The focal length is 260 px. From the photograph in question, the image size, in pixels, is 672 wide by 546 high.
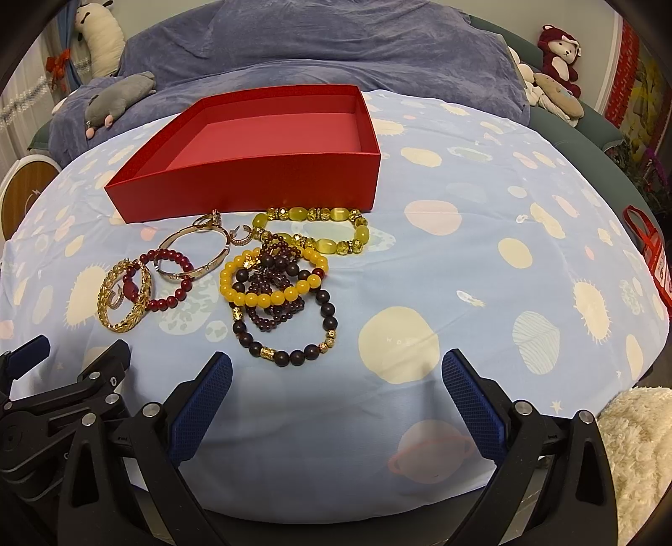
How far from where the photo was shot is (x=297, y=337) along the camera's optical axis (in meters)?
0.140

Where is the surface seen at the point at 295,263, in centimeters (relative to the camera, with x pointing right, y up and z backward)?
(-2.5, 1.2, -15.3)

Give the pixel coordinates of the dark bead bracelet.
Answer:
(290, 332)

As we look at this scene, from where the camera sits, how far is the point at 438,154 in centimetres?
26.5

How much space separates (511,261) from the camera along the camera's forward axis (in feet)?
0.573

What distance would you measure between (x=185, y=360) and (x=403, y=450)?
0.127 m

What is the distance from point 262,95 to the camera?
0.299 m

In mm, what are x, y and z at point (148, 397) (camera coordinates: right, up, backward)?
(-110, -67, -112)

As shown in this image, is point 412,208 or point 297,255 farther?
point 412,208

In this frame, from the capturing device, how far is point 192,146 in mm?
277

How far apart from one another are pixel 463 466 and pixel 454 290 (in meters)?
0.109

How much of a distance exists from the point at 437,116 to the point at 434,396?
43.5cm

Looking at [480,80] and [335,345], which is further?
[480,80]

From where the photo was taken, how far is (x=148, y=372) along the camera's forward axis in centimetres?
12.0

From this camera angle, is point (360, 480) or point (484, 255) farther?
point (484, 255)

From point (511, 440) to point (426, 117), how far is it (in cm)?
43.6

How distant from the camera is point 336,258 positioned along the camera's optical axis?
0.171 meters

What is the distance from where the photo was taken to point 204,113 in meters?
0.303
